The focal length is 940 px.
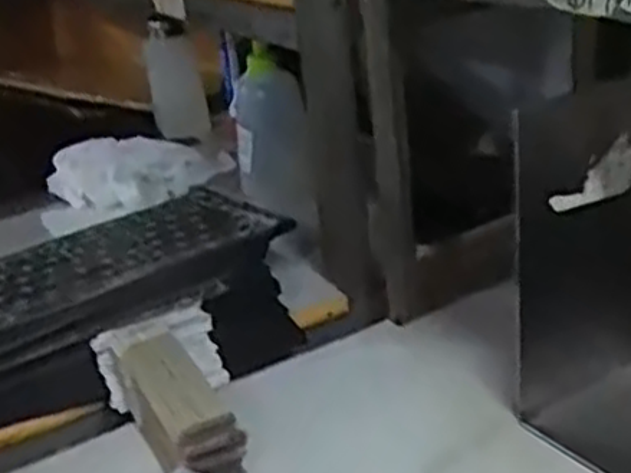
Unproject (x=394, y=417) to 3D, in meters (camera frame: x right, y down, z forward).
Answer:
(0.041, 0.095, 0.501)

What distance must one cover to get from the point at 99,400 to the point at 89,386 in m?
0.01

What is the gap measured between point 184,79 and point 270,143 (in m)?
0.26

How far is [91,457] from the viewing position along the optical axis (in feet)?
1.66

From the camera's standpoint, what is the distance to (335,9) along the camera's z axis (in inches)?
22.64

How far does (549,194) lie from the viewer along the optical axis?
0.49 metres

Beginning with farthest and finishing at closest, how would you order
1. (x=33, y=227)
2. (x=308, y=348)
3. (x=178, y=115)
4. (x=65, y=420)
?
(x=178, y=115)
(x=33, y=227)
(x=308, y=348)
(x=65, y=420)

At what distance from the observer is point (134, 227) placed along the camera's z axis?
70.2cm

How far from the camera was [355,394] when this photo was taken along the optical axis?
0.53m

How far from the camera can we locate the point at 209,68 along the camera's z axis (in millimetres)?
1059

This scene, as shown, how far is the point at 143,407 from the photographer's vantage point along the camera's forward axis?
531 millimetres

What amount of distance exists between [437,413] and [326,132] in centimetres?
20.5

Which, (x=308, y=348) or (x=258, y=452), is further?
(x=308, y=348)

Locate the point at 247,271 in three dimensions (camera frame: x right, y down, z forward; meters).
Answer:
(-0.045, 0.023, 0.626)

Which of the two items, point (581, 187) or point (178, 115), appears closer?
point (581, 187)

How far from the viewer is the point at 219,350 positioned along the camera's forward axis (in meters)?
0.58

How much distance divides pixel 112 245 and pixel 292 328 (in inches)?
6.01

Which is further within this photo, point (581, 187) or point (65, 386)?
point (65, 386)

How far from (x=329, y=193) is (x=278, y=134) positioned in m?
0.21

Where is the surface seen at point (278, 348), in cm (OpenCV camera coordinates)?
(-2.4, 7.1, 59.8)

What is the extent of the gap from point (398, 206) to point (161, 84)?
0.54 meters

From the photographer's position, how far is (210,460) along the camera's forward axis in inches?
18.81

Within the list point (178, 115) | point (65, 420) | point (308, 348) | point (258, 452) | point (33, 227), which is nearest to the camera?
point (258, 452)
